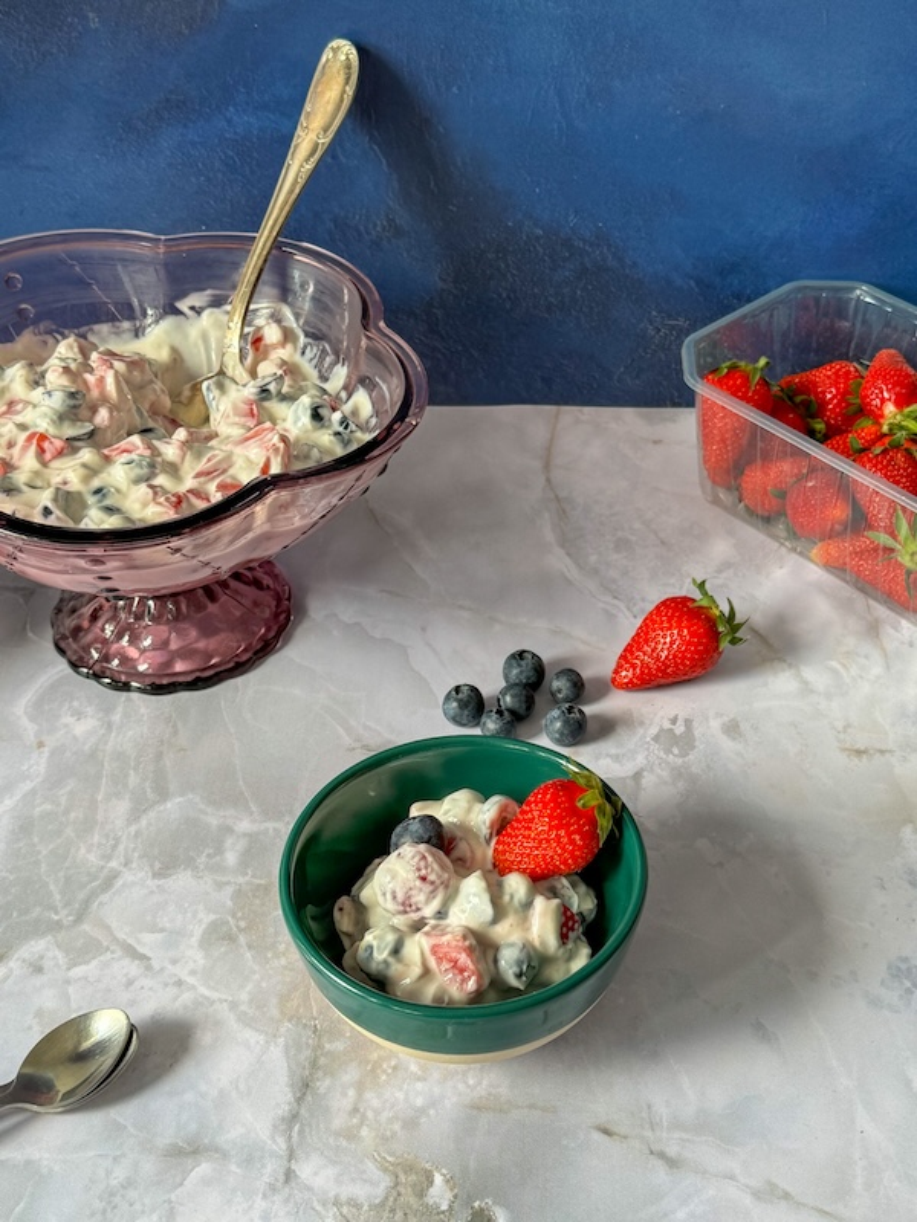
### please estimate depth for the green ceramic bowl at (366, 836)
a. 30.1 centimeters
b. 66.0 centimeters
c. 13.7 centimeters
b

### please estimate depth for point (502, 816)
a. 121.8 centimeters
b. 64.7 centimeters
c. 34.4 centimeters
b

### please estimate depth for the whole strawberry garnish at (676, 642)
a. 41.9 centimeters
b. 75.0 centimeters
b

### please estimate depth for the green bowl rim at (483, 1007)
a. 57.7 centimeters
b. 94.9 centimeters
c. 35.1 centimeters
a

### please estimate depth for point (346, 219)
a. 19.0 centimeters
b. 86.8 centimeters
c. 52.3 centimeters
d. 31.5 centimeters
b

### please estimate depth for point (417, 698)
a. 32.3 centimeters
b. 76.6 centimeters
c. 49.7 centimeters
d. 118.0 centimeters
b

